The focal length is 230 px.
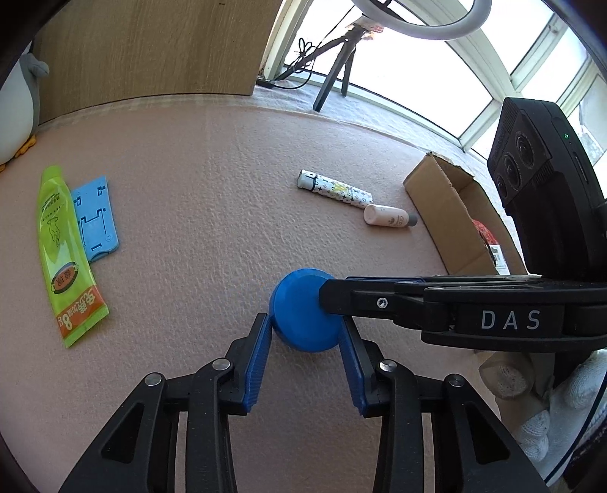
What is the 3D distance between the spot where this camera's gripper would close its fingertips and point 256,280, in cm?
4.7

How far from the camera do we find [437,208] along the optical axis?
0.254 metres

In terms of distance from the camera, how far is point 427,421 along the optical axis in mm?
138

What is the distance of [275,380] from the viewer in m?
0.129

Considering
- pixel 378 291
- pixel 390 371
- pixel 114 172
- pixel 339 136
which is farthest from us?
pixel 339 136

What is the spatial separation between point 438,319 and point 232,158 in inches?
8.64

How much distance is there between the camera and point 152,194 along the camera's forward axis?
0.157 meters

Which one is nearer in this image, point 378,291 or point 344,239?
point 378,291

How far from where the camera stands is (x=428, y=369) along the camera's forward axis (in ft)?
0.562

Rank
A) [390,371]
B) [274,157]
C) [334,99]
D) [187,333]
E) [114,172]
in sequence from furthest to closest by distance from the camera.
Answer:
[334,99], [274,157], [114,172], [187,333], [390,371]

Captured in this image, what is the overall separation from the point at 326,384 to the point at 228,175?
0.617ft

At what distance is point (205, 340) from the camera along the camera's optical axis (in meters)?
0.125

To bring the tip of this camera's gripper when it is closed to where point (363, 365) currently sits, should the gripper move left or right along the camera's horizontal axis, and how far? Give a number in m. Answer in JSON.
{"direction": "right", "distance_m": 0.023}

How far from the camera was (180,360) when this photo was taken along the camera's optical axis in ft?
0.371

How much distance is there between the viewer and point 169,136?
0.195 meters

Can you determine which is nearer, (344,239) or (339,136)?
(344,239)

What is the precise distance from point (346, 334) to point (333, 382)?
6.0 cm

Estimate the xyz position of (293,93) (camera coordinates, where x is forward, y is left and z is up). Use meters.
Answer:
(0.361, 0.023, 0.312)

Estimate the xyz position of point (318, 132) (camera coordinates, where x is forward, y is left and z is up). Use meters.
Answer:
(0.298, -0.020, 0.181)

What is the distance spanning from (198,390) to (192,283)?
0.090m

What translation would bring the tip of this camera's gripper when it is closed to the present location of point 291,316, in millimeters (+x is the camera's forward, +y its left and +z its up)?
(-10, 7, 5)

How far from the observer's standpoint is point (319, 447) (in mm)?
113

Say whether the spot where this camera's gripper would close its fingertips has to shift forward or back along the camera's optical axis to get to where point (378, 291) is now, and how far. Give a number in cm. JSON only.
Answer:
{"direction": "back", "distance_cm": 3.6}

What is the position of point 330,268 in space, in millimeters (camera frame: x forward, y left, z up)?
(186, -20, -8)

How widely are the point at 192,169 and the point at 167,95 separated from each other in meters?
0.194

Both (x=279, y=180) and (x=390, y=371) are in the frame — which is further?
(x=279, y=180)

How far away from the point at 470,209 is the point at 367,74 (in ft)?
1.461
